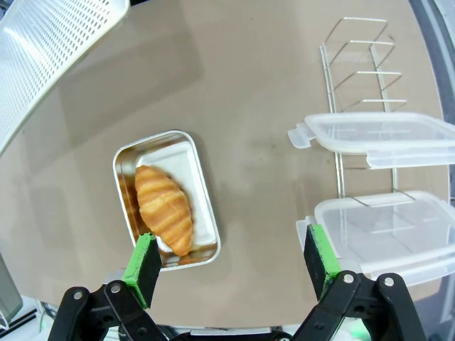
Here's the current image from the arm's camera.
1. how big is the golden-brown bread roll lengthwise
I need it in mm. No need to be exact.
119
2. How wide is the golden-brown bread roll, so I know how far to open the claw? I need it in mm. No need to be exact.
70
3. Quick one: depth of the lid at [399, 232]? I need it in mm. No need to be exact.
246
